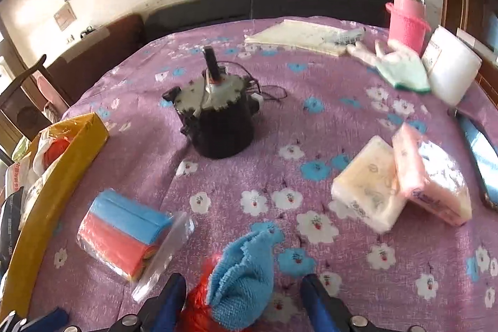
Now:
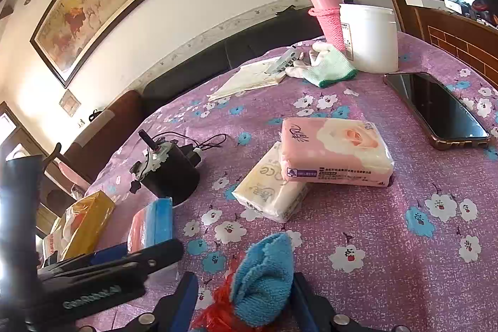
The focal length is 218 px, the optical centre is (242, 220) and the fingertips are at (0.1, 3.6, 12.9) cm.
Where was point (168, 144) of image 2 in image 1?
[235, 78]
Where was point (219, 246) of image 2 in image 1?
[305, 243]
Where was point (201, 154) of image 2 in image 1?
[260, 104]
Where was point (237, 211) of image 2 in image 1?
[323, 200]
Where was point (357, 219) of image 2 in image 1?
[436, 251]
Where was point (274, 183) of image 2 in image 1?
[384, 190]
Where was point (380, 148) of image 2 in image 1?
[467, 197]
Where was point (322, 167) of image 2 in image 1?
[439, 200]
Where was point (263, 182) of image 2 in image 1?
[374, 184]
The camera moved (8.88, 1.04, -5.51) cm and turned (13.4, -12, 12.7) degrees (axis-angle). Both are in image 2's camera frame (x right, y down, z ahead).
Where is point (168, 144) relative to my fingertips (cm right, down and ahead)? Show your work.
Match in image 1: (235, 78)
Lens distortion: large, but it has little effect on this depth
With the camera's turn undone = (235, 78) rotated by (-13.4, 12, -12.7) degrees = (256, 141)
Parallax in x = 256 - 168 = 88 px
Pixels from centre = 256 - 242 = 14 px
Depth = (focal length * move right - pixels from centre * move ahead) / parallax = (218 * 8.88 - 14 * (-5.51)) / 88 = (1935.84 - (-77.14)) / 88 = 2012.98 / 88 = 22.9 cm
Right of the camera: about -8.5 cm
Down from the camera: about -8.8 cm
From the fingertips = (right, down, depth) - fingertips = (-8.5, -8.8, 22.9) - (0.1, 3.6, 12.9) = (-8.6, -12.4, 10.0) cm
Between the fingers? no
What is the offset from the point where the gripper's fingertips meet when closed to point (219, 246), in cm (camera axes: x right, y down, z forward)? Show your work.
Match in image 1: (305, 243)
Lens distortion: small
With the camera's turn undone = (305, 243) rotated by (-13.4, 12, -12.7) degrees = (373, 279)
Parallax in x = 373 - 219 = 154 px
Pixels from centre = 373 - 242 = 131 px
Depth = (focal length * move right - pixels from centre * move ahead) / parallax = (218 * 8.88 - 131 * (-5.51)) / 154 = (1935.84 - (-721.81)) / 154 = 2657.65 / 154 = 17.3 cm
Right of the camera = (x - centre x) * depth / focal length = (219 - 242) * 17.3 / 218 = -1.8 cm
Down from the camera = (y - centre y) * depth / focal length = (246 - 220) * 17.3 / 218 = 2.1 cm
From the fingertips = (right, down, depth) - fingertips = (-1.8, 2.1, 17.3) - (0.1, 3.6, 12.9) = (-1.9, -1.5, 4.4) cm
Between the fingers? no
